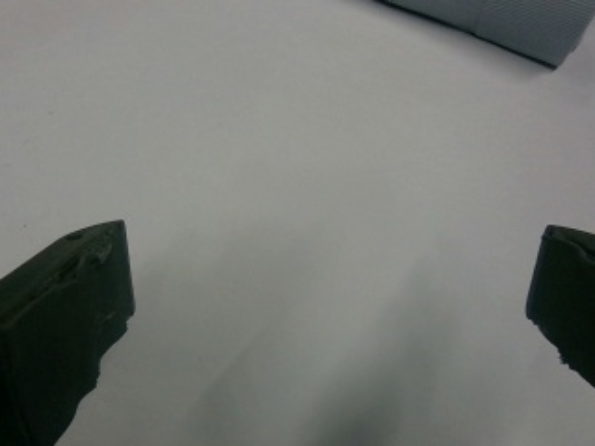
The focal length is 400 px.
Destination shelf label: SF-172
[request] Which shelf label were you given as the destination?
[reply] The destination shelf label is SF-172.
[request] What depth does the camera see the spot located at (532,28) at? Tell me briefly.
[reply] 23.4 cm from the camera.
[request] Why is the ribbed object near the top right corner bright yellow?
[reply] The ribbed object near the top right corner is actually grey, not bright yellow.
[request] From the camera's point of view, is the spot at pixel (30,341) or the spot at pixel (357,231) farther away? Answer in a sentence.
[reply] I think the spot at pixel (357,231).
[request] depth from camera for the spot at pixel (77,283)
Answer in a sentence.
[reply] I'd estimate 6.9 cm.
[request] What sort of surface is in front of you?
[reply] A plain, whitish flat surface
[request] So how far away from us is the spot at pixel (594,203) in this picture? Answer in a sentence.
[reply] Its depth is about 17.9 cm.
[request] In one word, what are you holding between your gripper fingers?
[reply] Nothing
